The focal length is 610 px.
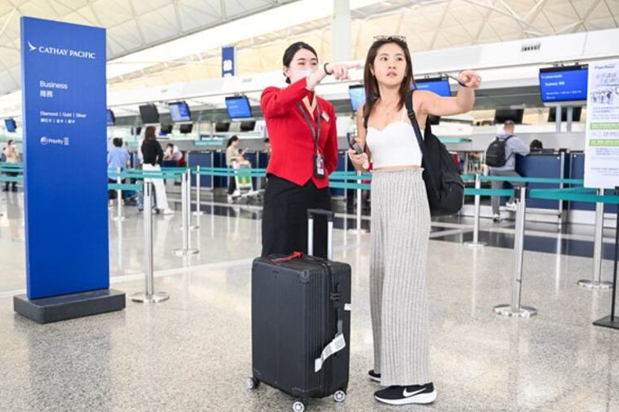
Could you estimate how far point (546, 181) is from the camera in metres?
9.61

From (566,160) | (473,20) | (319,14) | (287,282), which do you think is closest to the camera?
(287,282)

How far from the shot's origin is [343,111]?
21916mm

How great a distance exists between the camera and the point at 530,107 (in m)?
19.1

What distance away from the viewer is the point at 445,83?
1430 cm

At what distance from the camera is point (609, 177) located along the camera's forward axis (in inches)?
193

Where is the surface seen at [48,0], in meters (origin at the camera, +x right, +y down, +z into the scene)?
(-11.20, -8.79, 26.21)

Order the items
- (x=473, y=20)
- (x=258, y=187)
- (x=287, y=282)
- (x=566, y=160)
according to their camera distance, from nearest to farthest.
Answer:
(x=287, y=282) < (x=566, y=160) < (x=258, y=187) < (x=473, y=20)

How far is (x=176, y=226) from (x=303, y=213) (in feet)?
25.9

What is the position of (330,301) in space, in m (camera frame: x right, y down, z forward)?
(0.10, 0.46, 2.91)

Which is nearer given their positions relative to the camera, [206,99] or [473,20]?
[206,99]

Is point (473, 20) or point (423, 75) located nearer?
point (423, 75)

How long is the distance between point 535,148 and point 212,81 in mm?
10852

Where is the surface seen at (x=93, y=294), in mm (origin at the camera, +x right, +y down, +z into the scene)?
(-1705, 702, 4830)

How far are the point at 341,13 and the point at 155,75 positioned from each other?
106ft

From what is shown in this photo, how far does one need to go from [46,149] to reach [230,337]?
78.4 inches

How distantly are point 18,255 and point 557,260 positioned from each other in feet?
22.0

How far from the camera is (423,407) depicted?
3027 mm

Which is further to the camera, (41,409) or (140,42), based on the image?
(140,42)

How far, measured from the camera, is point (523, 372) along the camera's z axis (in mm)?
3532

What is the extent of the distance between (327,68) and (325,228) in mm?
944

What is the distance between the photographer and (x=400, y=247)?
9.71ft

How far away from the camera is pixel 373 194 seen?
123 inches
